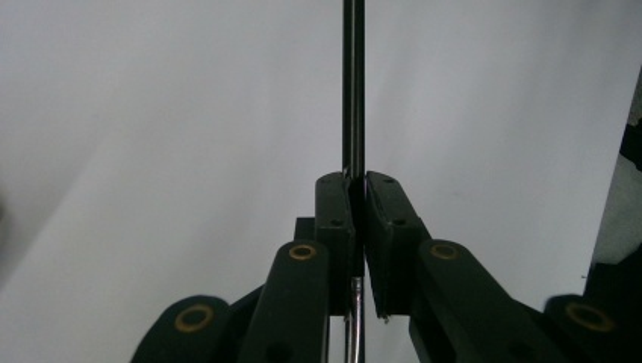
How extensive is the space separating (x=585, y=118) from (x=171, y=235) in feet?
0.782

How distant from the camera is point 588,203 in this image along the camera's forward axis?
0.172 m

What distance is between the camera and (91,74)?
0.662 feet

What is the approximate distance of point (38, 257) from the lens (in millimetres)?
174

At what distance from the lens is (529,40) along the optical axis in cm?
19.9

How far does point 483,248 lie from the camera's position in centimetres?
16.8

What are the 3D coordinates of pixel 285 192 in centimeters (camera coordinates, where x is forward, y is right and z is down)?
(17.9, -2.0, 0.6)

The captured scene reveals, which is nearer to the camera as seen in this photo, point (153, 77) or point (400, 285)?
point (400, 285)

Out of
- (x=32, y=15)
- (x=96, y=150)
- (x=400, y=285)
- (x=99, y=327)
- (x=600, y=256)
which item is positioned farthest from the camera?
(x=600, y=256)

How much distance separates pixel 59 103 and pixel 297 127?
0.146 metres

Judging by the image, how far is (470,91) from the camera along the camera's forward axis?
0.627 feet

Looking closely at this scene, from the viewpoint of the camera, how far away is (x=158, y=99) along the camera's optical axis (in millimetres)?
196

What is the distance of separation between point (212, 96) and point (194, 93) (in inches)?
0.45

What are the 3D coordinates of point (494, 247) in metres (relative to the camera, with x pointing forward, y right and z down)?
(0.168, 0.089, 0.034)

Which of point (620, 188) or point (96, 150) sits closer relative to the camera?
point (96, 150)

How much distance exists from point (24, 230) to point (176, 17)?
153mm

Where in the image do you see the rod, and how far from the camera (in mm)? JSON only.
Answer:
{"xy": [353, 83], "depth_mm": 97}

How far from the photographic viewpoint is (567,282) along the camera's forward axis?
0.534 feet
